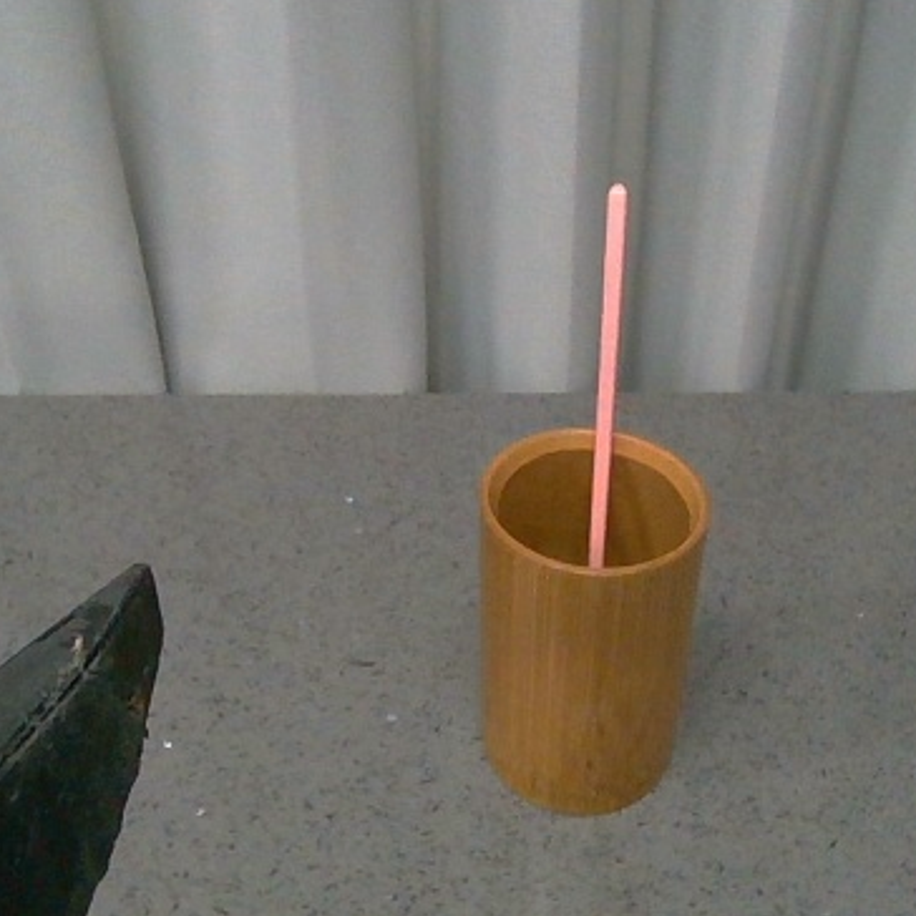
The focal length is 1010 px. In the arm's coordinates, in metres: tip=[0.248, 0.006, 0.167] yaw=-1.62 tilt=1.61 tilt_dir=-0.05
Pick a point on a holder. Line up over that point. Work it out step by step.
Holder: at (590, 620)
Going straight down, the gripper lands: below the picture
Gap right in the picture ~ 0.025 m
Gap up in the picture ~ 0.178 m
Picture right, in the arm's axes = (cos(yaw), sin(yaw)) = (cos(-1.62), sin(-1.62)) = (-0.049, -0.999)
Picture up, in the arm's axes = (-sin(yaw), cos(yaw)) = (0.999, -0.049)
Move = gap right * picture right + gap up * picture up = 0.025 * (-0.049, -0.999) + 0.178 * (0.999, -0.049) = (0.177, -0.034) m
Target = tip + move = (0.248, 0.006) + (0.177, -0.034) = (0.425, -0.028) m
Distance to move = sqrt(0.177**2 + (-0.034)**2) = 0.180 m
Lined up before moving (within 0.02 m)? 0.180 >= 0.02, so no
